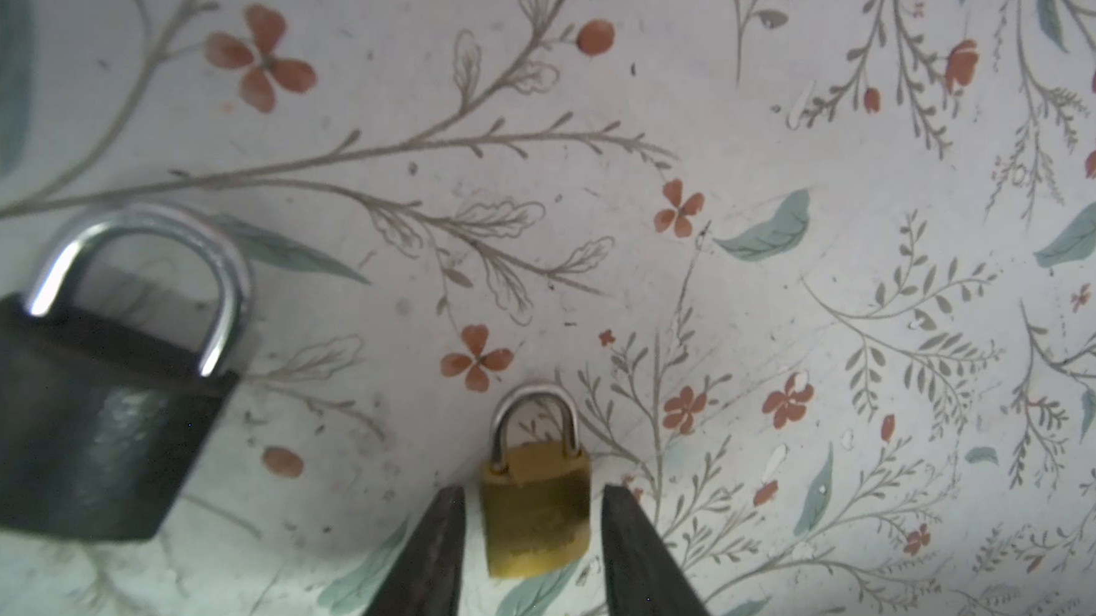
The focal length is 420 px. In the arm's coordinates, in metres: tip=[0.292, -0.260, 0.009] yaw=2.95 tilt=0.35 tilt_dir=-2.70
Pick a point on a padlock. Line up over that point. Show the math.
Padlock: at (95, 405)
Where the gripper would land: (530, 512)
Error right in the image ≈ -0.068 m
Error up in the image ≈ 0.039 m
Image right, in the arm's axes = (cos(yaw), sin(yaw)) = (cos(2.95), sin(2.95)) = (-0.982, 0.190)
Image up, in the arm's axes = (-sin(yaw), cos(yaw)) = (-0.190, -0.982)
Move = error right × image right + error up × image up = -0.068 × (-0.982, 0.190) + 0.039 × (-0.190, -0.982) = (0.059, -0.051) m
New position = tip + move = (0.292, -0.260) + (0.059, -0.051) = (0.351, -0.311) m
Length of the move = √(0.059² + (-0.051)²) = 0.078 m
Lined up before the move (within 0.02 m)? 0.078 ≥ 0.02, so no
